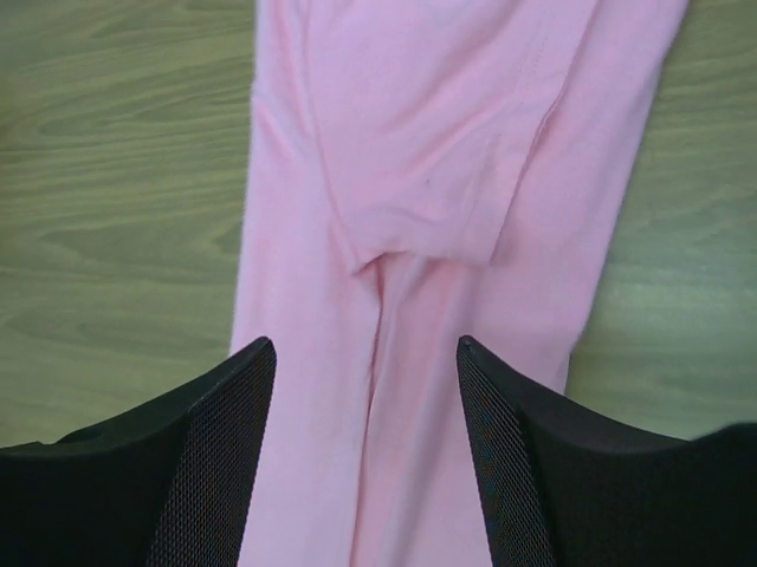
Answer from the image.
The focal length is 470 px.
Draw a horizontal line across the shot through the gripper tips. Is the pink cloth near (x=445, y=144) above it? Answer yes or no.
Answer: Yes.
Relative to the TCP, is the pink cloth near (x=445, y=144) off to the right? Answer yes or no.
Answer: Yes.
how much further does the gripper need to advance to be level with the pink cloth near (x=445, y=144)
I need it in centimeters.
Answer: ~14.6cm.
